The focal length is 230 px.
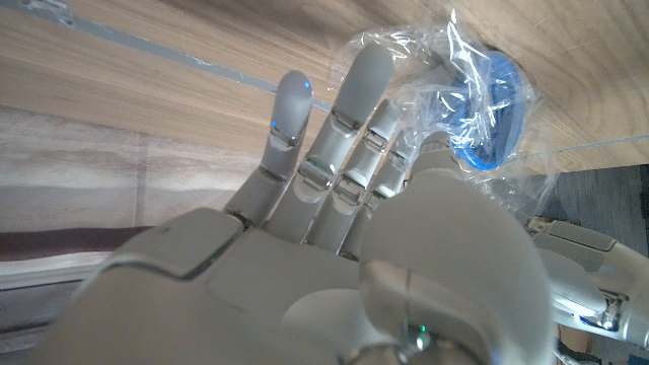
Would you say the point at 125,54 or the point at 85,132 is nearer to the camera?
the point at 125,54

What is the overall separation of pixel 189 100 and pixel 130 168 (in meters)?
0.20

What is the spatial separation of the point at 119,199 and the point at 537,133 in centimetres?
63.9

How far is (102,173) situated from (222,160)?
0.17m

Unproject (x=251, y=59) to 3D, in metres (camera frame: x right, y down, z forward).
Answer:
(-0.065, -0.103, 0.192)

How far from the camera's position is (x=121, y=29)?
0.546ft

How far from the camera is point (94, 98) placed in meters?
0.27

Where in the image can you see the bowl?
[492,113]

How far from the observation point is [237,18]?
0.500 feet

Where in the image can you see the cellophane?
[446,71]

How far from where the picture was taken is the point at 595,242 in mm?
208

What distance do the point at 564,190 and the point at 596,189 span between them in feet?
0.41

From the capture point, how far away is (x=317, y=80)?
0.22 meters

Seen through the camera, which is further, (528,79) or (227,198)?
(227,198)

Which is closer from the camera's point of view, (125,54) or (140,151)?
(125,54)

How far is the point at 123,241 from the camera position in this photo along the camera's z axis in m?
0.36

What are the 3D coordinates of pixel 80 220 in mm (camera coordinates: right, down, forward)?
(-372, 42, 337)

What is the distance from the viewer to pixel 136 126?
13.98 inches

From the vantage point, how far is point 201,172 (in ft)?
1.40
